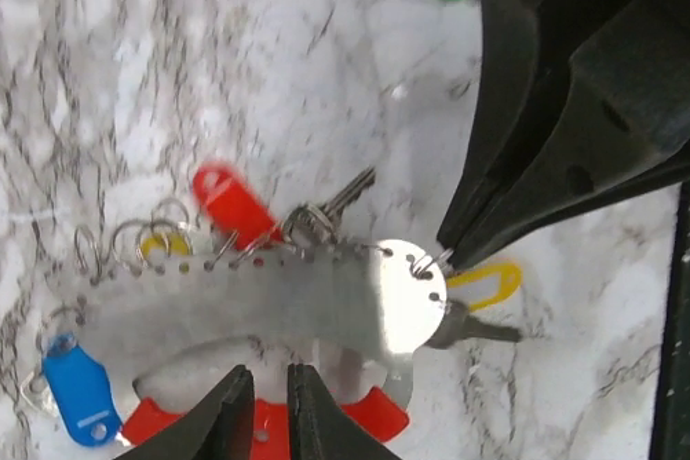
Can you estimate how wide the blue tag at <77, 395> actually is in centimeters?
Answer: 2.3 centimeters
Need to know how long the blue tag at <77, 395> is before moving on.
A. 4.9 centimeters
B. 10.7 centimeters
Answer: A. 4.9 centimeters
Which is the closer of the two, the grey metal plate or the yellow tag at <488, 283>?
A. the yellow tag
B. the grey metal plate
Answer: B. the grey metal plate
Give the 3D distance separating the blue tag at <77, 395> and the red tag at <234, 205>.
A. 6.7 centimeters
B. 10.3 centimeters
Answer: B. 10.3 centimeters
